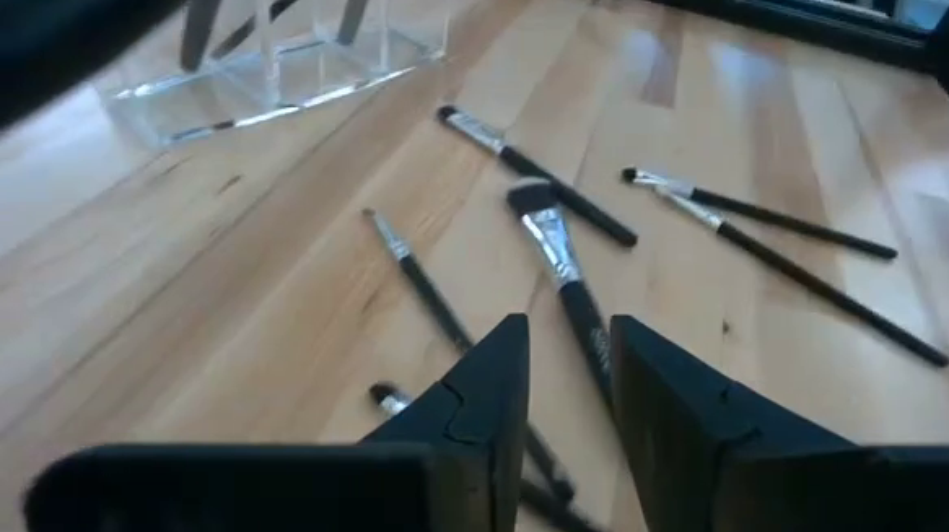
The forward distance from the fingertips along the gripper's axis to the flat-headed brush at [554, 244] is 0.116 m.
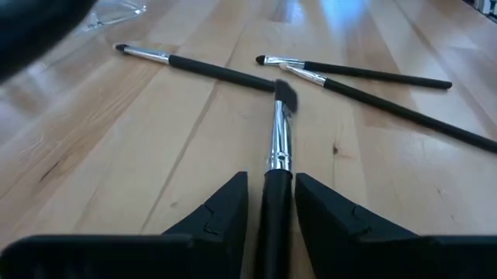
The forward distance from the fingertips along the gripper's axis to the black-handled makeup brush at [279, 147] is 0.020 m.
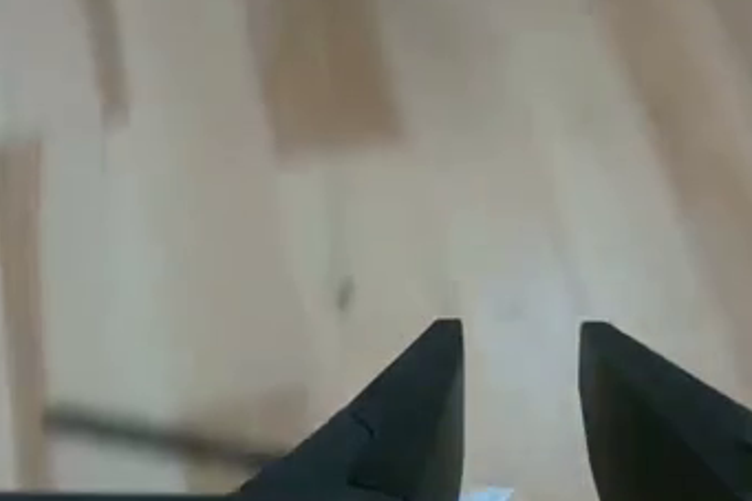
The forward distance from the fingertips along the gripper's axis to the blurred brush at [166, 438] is 0.067 m.
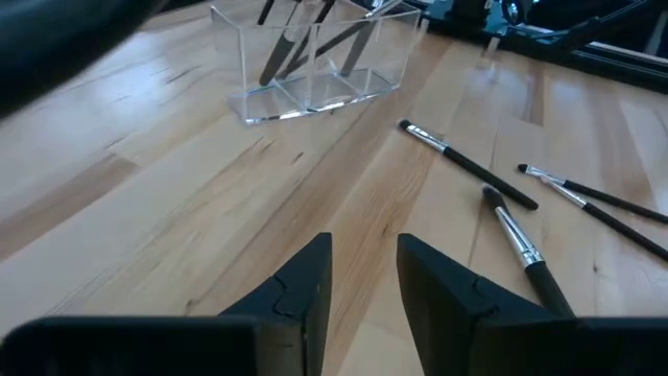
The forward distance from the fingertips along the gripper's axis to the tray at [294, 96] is 0.248 m.
